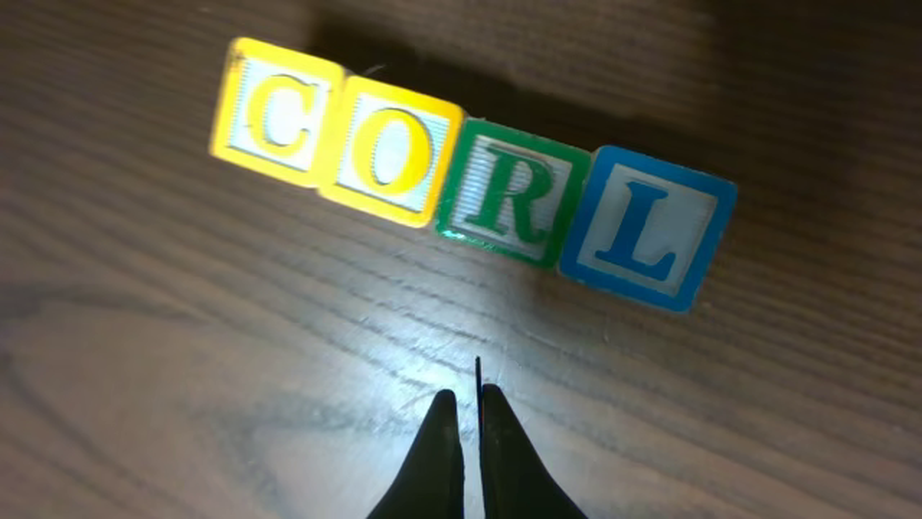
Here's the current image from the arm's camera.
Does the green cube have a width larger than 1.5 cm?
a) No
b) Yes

b)

